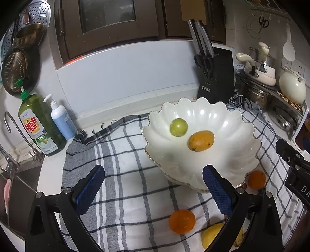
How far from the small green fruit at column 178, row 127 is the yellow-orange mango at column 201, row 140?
3 inches
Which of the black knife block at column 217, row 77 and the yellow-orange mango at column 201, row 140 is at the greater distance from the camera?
the black knife block
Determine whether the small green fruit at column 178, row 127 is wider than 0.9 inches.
yes
